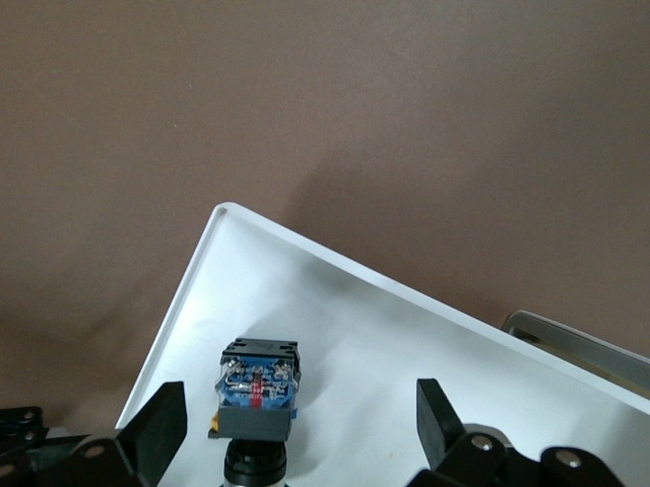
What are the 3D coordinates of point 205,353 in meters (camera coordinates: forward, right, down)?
(0.215, -0.067, 0.060)

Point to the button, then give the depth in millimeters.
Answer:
(259, 390), 176 millimeters

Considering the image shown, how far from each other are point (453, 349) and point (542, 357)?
0.190 ft

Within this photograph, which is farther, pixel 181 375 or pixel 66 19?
pixel 66 19

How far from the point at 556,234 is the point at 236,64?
25.5 centimetres

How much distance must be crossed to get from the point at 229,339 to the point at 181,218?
10.4cm

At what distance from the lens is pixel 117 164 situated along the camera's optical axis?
0.272m

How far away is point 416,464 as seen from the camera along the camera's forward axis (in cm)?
21.3

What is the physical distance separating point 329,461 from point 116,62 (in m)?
0.290

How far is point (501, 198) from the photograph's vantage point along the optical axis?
277 millimetres

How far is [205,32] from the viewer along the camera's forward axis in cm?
26.7

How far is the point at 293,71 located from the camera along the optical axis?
10.60 inches

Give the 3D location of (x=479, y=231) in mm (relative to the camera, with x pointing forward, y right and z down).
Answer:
(278, 108, -9)

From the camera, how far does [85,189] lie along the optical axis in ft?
0.895

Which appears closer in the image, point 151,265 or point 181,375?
point 181,375

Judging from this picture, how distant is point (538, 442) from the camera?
20.5 cm

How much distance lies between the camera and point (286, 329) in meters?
0.215
